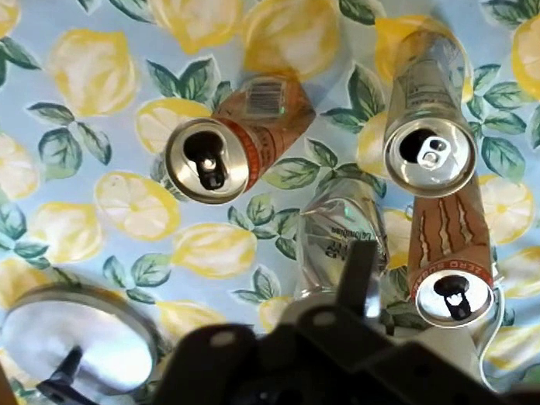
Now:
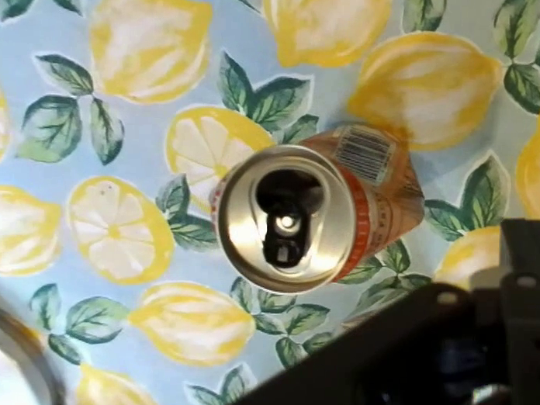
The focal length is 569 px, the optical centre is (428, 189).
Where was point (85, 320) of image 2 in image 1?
[144, 273]
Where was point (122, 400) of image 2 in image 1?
[194, 317]
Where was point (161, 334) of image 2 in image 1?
[198, 265]
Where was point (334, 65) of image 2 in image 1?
[222, 42]
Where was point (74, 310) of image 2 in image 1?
[134, 269]
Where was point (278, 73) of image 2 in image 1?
[189, 60]
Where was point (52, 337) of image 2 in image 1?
[129, 292]
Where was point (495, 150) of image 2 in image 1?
[357, 60]
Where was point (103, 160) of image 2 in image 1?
[104, 162]
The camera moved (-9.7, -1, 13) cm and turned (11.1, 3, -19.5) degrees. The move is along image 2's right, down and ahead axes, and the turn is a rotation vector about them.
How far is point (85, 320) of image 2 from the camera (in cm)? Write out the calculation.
Match in image 1: (144, 273)
Lens distortion: small
Without the rotation = (144, 273) rotated by (-11.1, -3, 19.5) degrees = (64, 279)
Parallax in y = 279 - 320 = -41 px
Pixels from centre = 279 - 189 = 90 px
Depth = (focal length * move down - pixels from centre * move ahead) / parallax = (569 * (-1) - 90 * 13) / (-41) = (-569 - 1170) / (-41) = -1739 / (-41) = 42.4 cm
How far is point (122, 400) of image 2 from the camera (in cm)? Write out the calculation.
Match in image 1: (194, 317)
Lens distortion: small
Without the rotation = (194, 317) rotated by (-11.1, -3, 19.5) degrees = (94, 342)
Parallax in y = 342 - 400 = -58 px
Pixels from centre = 342 - 189 = 153 px
Depth = (focal length * move down - pixels from centre * move ahead) / parallax = (569 * (-1) - 153 * 13) / (-58) = (-569 - 1989) / (-58) = -2558 / (-58) = 44.1 cm
